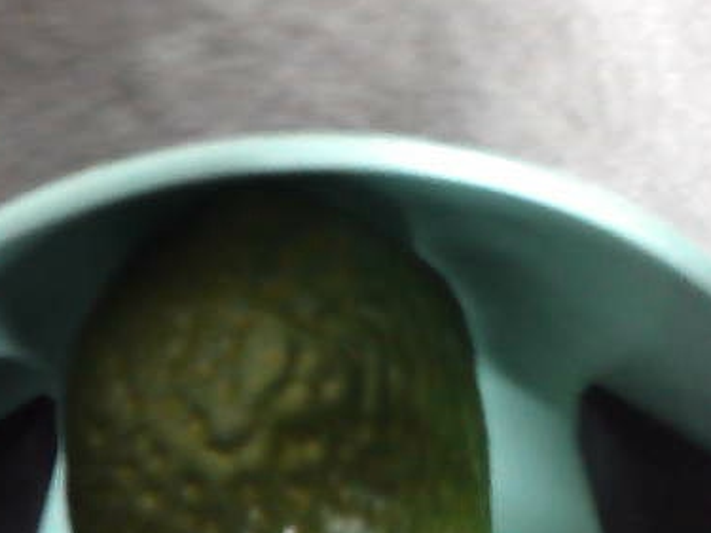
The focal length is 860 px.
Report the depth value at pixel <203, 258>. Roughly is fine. 4 inches
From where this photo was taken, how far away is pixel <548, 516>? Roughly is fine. 5 inches
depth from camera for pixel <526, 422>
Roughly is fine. 5 inches
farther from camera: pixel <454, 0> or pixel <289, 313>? Pixel <454, 0>
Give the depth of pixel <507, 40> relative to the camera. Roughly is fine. 5 inches
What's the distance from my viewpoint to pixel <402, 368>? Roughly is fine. 4 inches
